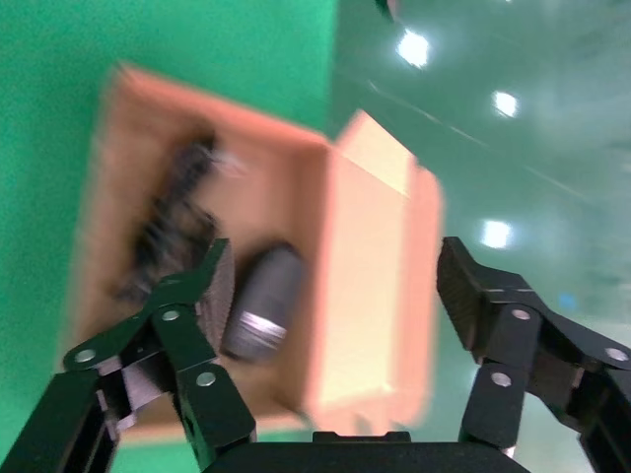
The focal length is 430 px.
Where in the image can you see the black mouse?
[264, 301]

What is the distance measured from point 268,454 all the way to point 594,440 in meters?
0.074

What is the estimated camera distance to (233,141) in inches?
13.85

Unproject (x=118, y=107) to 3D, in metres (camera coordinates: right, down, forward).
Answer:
(-0.138, -0.090, 0.300)

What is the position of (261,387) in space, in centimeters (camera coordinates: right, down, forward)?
(-4.5, 12.5, 35.4)

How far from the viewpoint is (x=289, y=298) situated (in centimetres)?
35.4

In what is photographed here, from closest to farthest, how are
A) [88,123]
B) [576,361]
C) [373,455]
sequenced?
[373,455]
[576,361]
[88,123]

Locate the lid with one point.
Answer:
(374,266)

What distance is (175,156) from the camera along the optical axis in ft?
1.041

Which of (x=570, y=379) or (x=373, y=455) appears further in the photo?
(x=570, y=379)

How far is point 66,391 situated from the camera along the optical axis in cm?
8.5

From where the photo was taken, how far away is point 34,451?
72 mm

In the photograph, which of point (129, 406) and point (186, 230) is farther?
point (186, 230)

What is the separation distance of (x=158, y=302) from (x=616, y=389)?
0.355ft

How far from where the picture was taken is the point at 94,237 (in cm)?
28.5

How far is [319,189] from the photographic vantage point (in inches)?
14.76

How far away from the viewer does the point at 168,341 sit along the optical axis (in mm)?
99

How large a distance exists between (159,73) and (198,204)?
4.03 inches

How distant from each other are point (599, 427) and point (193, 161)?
0.285 metres
